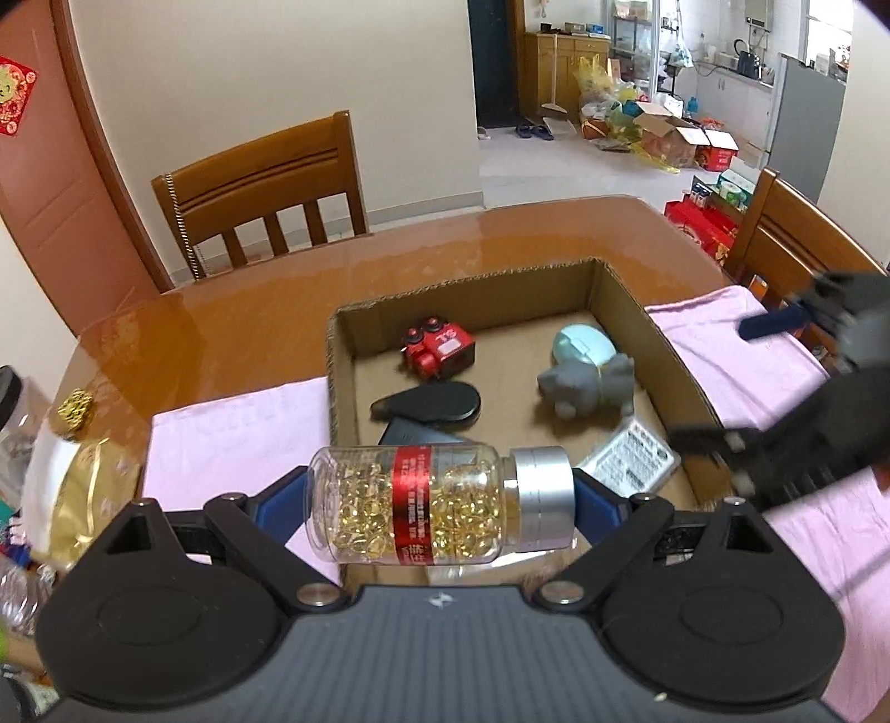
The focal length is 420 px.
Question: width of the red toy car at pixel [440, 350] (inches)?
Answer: 2.2 in.

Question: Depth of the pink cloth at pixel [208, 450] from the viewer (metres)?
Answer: 0.338 m.

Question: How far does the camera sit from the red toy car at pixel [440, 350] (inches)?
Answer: 13.3 in.

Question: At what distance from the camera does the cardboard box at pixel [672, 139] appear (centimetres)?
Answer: 226.3 cm.

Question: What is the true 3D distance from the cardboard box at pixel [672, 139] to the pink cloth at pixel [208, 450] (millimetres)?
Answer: 3188 mm.

